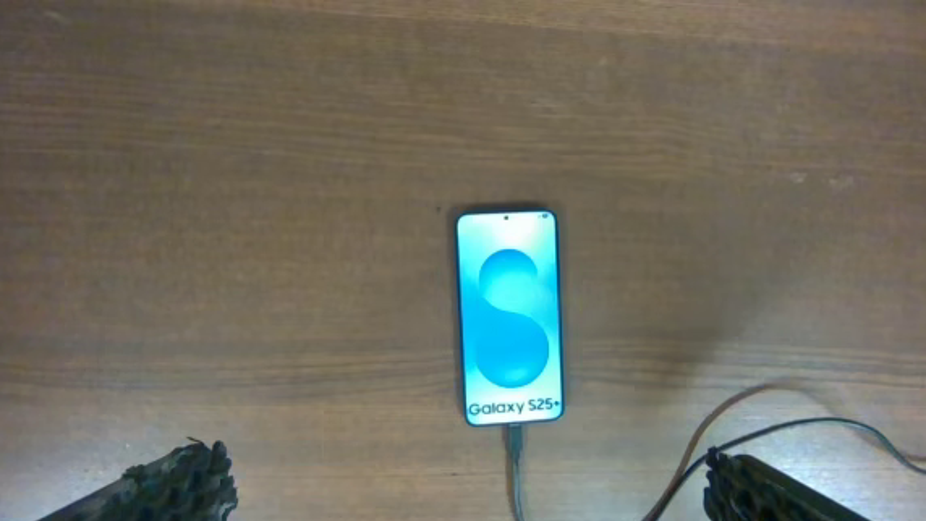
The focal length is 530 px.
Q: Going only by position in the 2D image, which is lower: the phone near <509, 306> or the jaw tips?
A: the jaw tips
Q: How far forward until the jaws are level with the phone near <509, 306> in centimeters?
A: 27.4 cm
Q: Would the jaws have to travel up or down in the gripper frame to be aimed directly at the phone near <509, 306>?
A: down
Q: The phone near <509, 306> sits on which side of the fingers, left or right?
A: right
